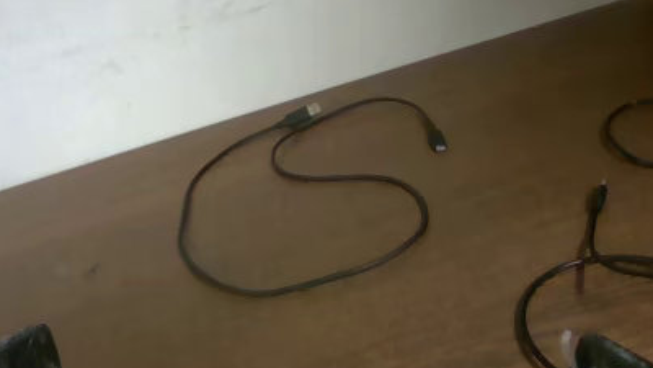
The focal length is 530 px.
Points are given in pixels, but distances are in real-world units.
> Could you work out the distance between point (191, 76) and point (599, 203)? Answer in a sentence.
The vector from point (191, 76) to point (599, 203) has a length of 42.6 cm.
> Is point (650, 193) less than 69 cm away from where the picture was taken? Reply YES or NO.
YES
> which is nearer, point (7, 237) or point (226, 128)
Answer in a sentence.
Of the two, point (7, 237) and point (226, 128), the one nearest the camera is point (7, 237).
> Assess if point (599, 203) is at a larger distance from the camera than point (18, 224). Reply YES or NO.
NO
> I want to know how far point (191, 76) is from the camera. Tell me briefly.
The distance from the camera to point (191, 76) is 58.6 cm.
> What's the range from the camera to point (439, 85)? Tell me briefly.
From the lens, point (439, 85) is about 57.4 cm away.
